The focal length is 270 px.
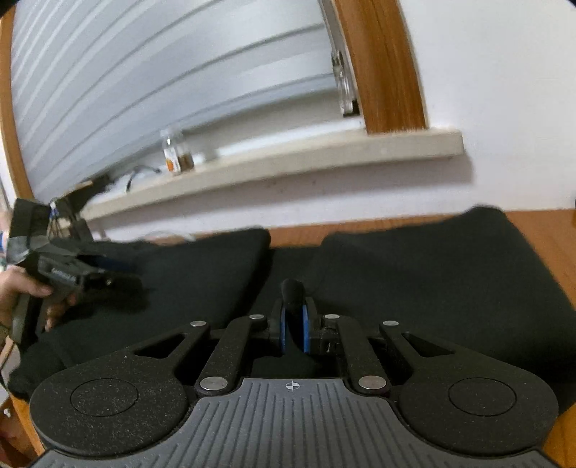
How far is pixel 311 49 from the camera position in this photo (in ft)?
1.081

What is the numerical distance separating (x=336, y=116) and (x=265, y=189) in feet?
0.575

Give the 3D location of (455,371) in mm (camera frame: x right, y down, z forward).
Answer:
(43, 32, 57)

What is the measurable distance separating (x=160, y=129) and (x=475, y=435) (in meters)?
0.556

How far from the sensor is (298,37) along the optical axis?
1.058 feet

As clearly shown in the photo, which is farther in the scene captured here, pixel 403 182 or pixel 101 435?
pixel 403 182

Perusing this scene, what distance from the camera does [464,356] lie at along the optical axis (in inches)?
2.45

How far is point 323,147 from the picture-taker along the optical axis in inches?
12.45

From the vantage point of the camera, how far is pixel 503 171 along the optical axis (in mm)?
299

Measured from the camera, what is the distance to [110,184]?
507mm

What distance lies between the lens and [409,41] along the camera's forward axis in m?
0.249

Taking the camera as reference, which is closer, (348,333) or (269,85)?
(348,333)

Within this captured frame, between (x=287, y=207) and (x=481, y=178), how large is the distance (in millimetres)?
298

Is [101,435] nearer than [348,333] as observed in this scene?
Yes

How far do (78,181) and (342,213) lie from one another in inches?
25.47

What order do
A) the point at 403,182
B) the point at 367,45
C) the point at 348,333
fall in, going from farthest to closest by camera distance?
the point at 403,182
the point at 367,45
the point at 348,333

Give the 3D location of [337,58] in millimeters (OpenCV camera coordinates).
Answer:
(61, -276, 309)

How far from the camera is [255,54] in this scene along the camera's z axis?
34.6 cm

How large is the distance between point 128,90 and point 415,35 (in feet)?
1.714

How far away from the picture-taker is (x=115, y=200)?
39.4 centimetres

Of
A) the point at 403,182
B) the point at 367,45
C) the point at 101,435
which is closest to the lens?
the point at 101,435

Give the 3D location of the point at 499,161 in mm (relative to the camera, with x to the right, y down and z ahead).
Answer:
(303, -132, 294)
